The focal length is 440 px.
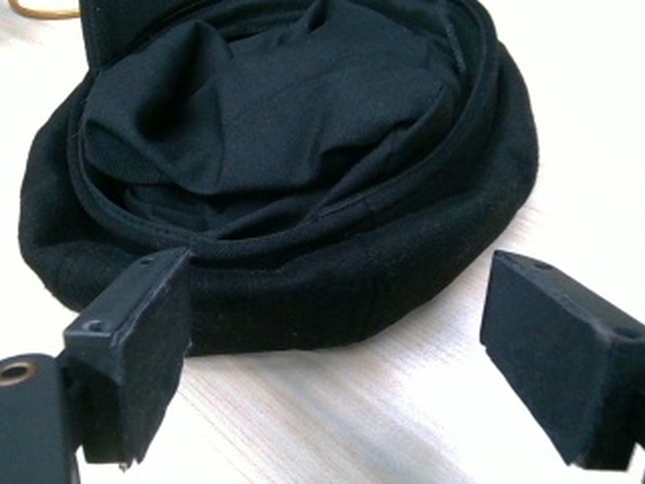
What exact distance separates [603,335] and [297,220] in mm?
87

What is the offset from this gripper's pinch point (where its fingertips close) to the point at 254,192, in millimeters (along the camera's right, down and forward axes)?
(-23, -22, 25)

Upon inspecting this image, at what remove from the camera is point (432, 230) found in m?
0.137

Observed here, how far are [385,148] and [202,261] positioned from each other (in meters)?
0.065

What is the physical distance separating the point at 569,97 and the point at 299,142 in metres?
0.166

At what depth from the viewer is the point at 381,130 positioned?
133 mm

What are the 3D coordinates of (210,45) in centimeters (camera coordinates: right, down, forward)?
(-4.5, -7.9, 17.2)

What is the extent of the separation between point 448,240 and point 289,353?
6.8cm

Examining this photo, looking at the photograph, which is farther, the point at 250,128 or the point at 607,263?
the point at 607,263

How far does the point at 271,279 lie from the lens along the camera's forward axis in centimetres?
13.1

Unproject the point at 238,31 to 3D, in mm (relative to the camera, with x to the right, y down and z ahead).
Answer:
(-41, -103, 212)

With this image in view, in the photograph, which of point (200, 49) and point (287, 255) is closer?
point (287, 255)

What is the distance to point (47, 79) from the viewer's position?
0.284 meters

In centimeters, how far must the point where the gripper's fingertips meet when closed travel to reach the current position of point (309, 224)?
2.2

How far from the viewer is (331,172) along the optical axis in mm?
135

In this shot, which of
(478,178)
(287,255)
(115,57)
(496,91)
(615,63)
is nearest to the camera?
(287,255)

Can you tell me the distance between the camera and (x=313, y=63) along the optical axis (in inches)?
5.91

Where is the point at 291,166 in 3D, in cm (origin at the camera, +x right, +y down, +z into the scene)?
(-1.0, -2.3, 13.5)

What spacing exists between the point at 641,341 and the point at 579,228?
128mm

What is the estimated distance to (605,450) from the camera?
0.073 metres

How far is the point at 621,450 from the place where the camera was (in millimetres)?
73

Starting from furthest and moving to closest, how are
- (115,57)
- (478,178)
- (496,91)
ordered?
(115,57)
(496,91)
(478,178)

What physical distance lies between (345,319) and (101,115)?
10.8 cm

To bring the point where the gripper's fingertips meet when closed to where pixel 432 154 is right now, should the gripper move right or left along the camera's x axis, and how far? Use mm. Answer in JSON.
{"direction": "right", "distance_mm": 33}

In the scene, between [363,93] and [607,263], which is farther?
[607,263]

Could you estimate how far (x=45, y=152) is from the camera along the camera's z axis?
17.0 centimetres

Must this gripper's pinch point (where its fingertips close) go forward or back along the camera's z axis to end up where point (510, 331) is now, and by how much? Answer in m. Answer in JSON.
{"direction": "back", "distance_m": 0.020}
